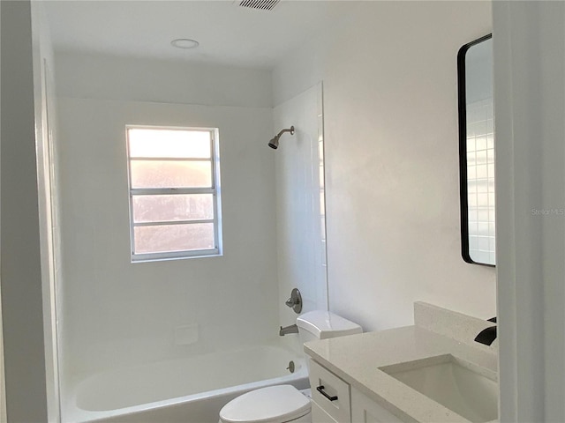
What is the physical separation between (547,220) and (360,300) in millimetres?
2019

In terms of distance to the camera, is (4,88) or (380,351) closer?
(4,88)

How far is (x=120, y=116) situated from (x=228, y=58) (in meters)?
0.84

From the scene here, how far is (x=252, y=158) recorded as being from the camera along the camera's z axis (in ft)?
11.2

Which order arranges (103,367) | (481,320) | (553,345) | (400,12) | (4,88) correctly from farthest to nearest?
1. (103,367)
2. (400,12)
3. (481,320)
4. (4,88)
5. (553,345)

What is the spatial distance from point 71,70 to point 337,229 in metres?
2.03

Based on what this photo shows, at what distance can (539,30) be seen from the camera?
381 millimetres

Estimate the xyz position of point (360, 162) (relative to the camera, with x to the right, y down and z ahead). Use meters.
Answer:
(0.40, -0.25, 2.28)

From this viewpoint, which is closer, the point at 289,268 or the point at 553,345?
the point at 553,345

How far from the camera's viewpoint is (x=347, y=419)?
1413 mm

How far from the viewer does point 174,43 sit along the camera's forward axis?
111 inches

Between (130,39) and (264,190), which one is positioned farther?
(264,190)

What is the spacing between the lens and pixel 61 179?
9.50 feet

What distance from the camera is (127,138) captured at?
10.4 ft

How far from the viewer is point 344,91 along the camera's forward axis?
7.91 ft

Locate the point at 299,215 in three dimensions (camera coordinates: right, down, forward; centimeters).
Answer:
(12, 3, 308)

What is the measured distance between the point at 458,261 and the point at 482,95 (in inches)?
23.8

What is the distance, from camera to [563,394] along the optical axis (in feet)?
1.26

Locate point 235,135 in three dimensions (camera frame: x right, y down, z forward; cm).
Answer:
(-36, -57, 337)

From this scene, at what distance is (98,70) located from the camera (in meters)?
3.01

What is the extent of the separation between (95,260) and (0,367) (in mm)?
2092

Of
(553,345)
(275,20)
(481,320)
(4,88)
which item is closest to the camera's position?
(553,345)

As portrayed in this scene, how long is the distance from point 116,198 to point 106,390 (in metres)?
1.27
